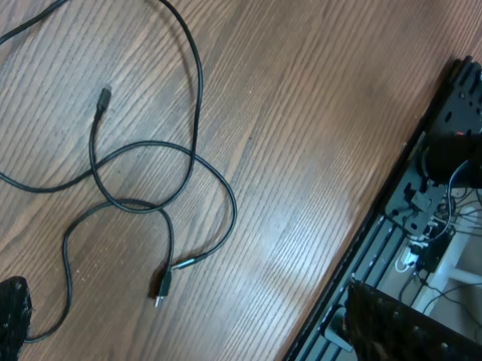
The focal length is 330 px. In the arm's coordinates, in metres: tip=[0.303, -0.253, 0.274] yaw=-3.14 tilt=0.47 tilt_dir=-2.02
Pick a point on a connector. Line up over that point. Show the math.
Connector: at (166, 280)
Spot straight below the gripper: (138, 201)
Gap right in the picture ≈ 0.032 m
Gap up in the picture ≈ -0.090 m
Picture right, in the arm's axes = (cos(yaw), sin(yaw)) = (cos(-3.14), sin(-3.14)) = (-1.000, -0.002)
Picture up, in the arm's axes = (-sin(yaw), cos(yaw)) = (0.002, -1.000)
Move = gap right × picture right + gap up × picture up = 0.032 × (-1.000, -0.002) + (-0.090) × (0.002, -1.000) = (-0.032, 0.090) m
New position = tip + move = (0.303, -0.253) + (-0.032, 0.090) = (0.271, -0.163) m
Length of the move = √((-0.032)² + 0.090²) = 0.096 m
Lined up before moving (within 0.02 m)? 0.096 ≥ 0.02, so no
